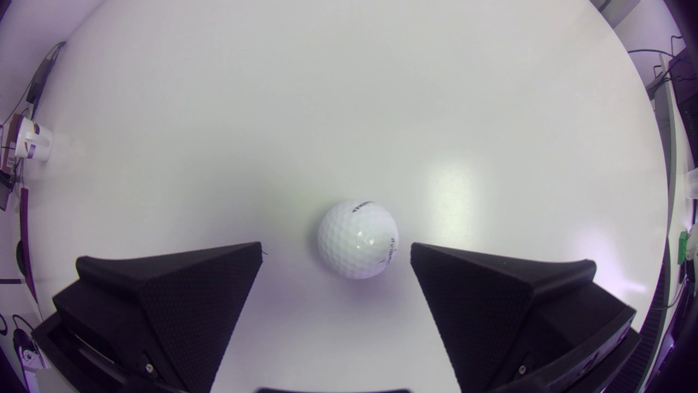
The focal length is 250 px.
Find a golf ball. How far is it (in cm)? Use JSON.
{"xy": [358, 239], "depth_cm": 11.4}
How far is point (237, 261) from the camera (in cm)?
8.5
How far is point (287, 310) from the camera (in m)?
0.152
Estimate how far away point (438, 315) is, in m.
0.084
